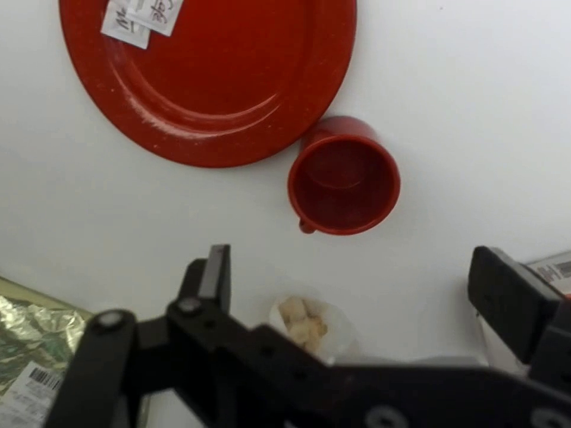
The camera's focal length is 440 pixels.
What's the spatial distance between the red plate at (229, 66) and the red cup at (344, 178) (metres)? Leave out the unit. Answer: 0.156
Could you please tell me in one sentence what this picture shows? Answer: It shows a white surface seen from above, with some tableware, small packets and other items on it, and black gripper parts in the foreground.
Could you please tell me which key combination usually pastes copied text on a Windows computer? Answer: Ctrl + V
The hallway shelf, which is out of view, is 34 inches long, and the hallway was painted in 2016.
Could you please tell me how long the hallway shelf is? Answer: The hallway shelf is 34 inches long.
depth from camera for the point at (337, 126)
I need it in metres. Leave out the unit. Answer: 0.389
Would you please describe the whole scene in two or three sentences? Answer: A red plate with small white packets on it sits at the top of a white surface, with a red cup beside it. Below them is a small pale container holding light tan pieces, and a shiny foil package with a barcode label lies at the lower left. Dark gripper parts cover much of the bottom of the view.
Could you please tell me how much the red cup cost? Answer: I'm afraid the photo can't tell us the cup's price.
